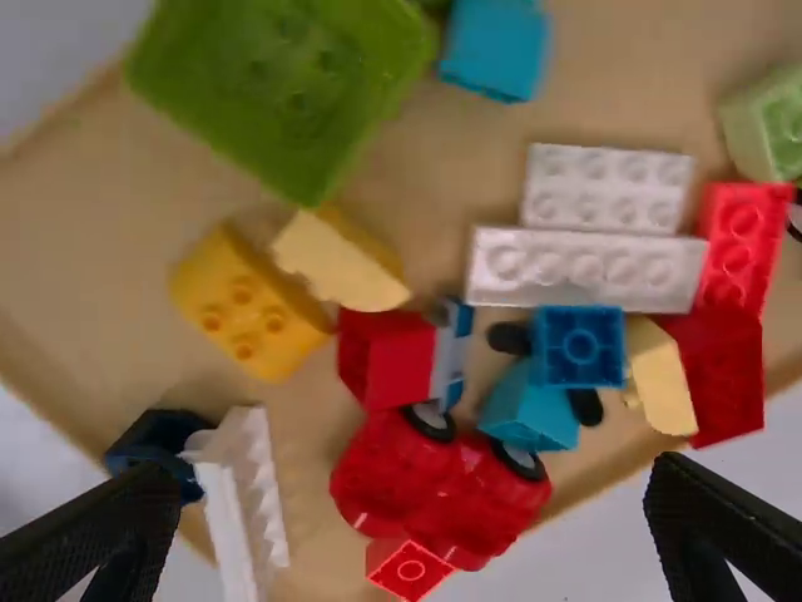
need to line the fingers up with the red block near [744, 216], which way, left or right?
right

Tell me how the hand must move, in its own frame, to be at the blue block near [499, 38]. (in cm) Digits only. Positive means right and up and forward.
2.7, 8.1, 10.3

Compute the lateral displacement of the yellow block near [229, 291] from the center of the fingertips. (in cm) Digits only. Use signs: + is right.
-7.1

Up or down relative to the camera picture to get the arm pointing at the red block near [744, 216]?
up

Along the gripper's axis, how far is the yellow block near [229, 291] ahead of the jaws? (in cm) Digits only.
10.1

